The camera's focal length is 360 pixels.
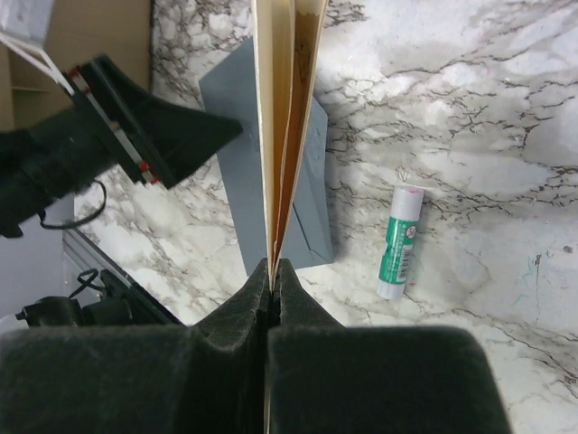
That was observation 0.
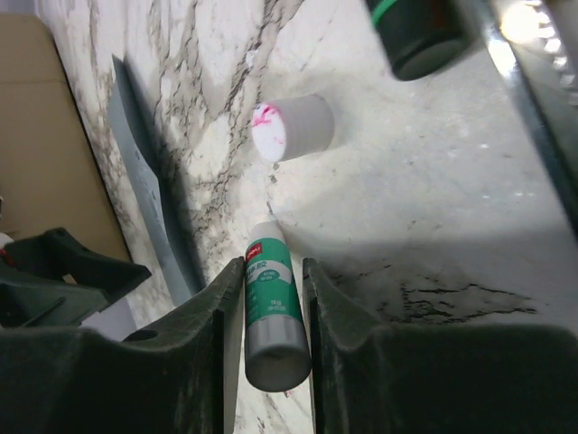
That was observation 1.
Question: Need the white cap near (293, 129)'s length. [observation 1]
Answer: 1.1 inches

